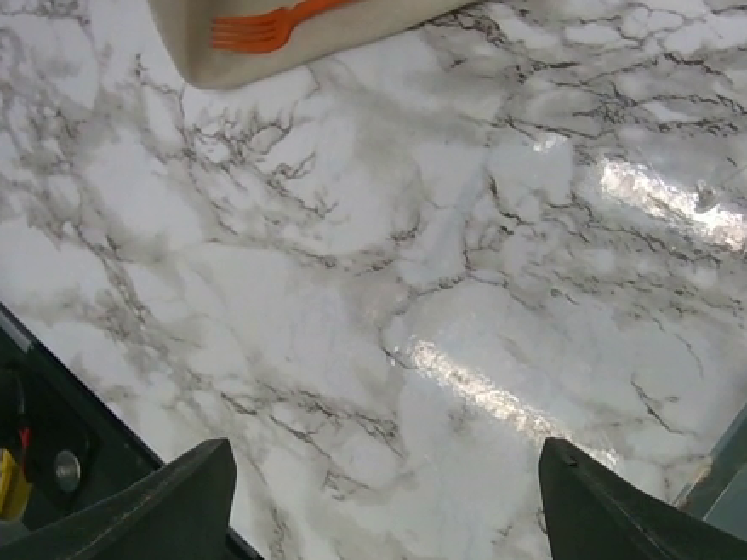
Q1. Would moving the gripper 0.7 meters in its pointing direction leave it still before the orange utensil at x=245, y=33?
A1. No.

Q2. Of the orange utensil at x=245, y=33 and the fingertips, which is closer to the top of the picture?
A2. The orange utensil at x=245, y=33.

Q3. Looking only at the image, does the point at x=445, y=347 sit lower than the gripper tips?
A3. No.

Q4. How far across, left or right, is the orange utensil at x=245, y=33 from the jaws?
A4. Left by 8.3 centimeters.

